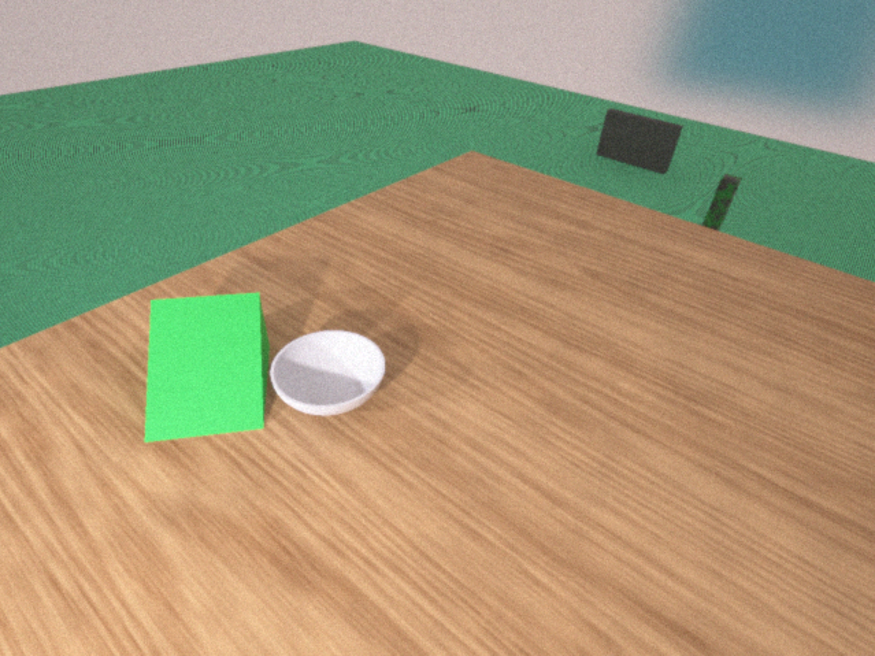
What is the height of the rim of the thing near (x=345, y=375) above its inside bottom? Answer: 3.7 cm.
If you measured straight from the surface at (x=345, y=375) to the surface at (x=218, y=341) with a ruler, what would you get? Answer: 14.1 cm.
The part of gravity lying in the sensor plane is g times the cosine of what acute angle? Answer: 39 deg.
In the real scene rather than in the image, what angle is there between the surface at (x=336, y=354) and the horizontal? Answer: 46 deg.
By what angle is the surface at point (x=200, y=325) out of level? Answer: 31 deg.
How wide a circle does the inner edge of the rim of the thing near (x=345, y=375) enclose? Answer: 11.3 cm.
